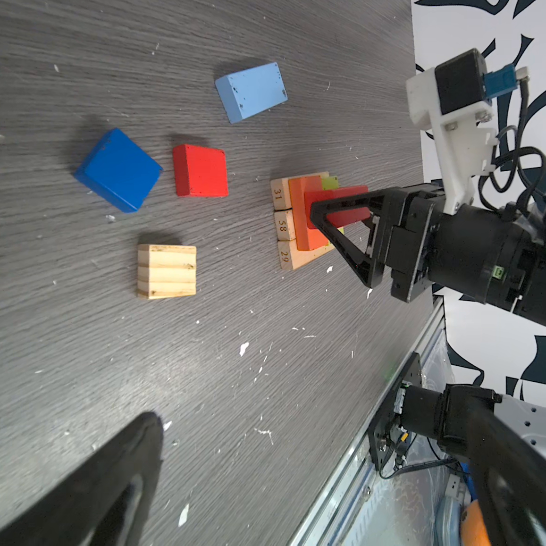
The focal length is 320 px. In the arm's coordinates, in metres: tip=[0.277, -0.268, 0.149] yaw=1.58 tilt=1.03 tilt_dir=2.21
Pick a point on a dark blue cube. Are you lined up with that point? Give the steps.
Dark blue cube: pixel (119, 171)
Where the gripper would land, going straight down: (109, 360)
Offset right in the picture ≈ -0.005 m, after correcting for the viewing angle (in raw pixels, the point is right of the landing spot)
Offset up in the picture ≈ 0.093 m
Picture right, in the arm's axes = (cos(yaw), sin(yaw)) = (cos(1.58), sin(1.58)) = (-0.009, 1.000)
Picture up, in the arm's axes = (-sin(yaw), cos(yaw)) = (-1.000, -0.009)
Move = offset right × picture right + offset up × picture up = -0.005 × (-0.009, 1.000) + 0.093 × (-1.000, -0.009) = (-0.093, -0.006) m
Goal = tip + move = (0.277, -0.268) + (-0.093, -0.006) = (0.184, -0.274) m
Length of the move = √((-0.093)² + (-0.006)²) = 0.093 m
Lined up (within 0.02 m)? 0.093 ≥ 0.02, so no
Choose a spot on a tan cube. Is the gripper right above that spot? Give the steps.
Tan cube: pixel (166, 264)
Where the gripper would land, going straight down: (109, 360)
Offset right in the picture ≈ 0.022 m
Offset up in the picture ≈ 0.049 m
Picture right, in the arm's axes = (cos(yaw), sin(yaw)) = (cos(1.58), sin(1.58)) = (-0.009, 1.000)
Picture up, in the arm's axes = (-sin(yaw), cos(yaw)) = (-1.000, -0.009)
Move = offset right × picture right + offset up × picture up = 0.022 × (-0.009, 1.000) + 0.049 × (-1.000, -0.009) = (-0.049, 0.022) m
Goal = tip + move = (0.277, -0.268) + (-0.049, 0.022) = (0.228, -0.246) m
Length of the move = √((-0.049)² + 0.022²) = 0.054 m
Lined up (within 0.02 m)? 0.054 ≥ 0.02, so no
